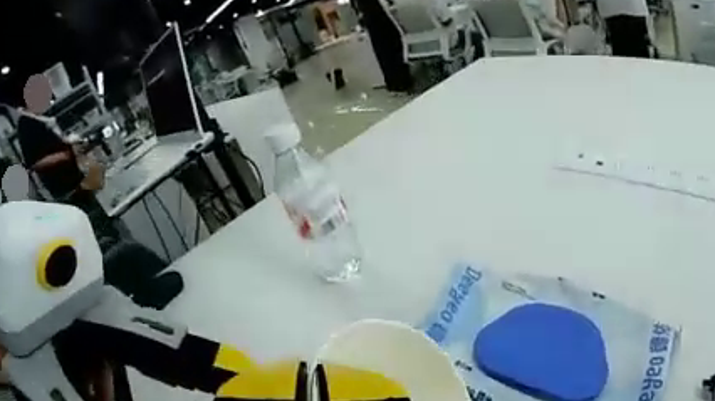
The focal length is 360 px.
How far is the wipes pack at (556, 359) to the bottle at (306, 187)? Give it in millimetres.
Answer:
265 millimetres.
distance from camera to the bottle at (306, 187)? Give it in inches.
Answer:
13 inches.
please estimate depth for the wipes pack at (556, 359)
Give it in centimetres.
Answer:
19 centimetres.
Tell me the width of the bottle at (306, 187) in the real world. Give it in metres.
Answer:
0.05 metres.
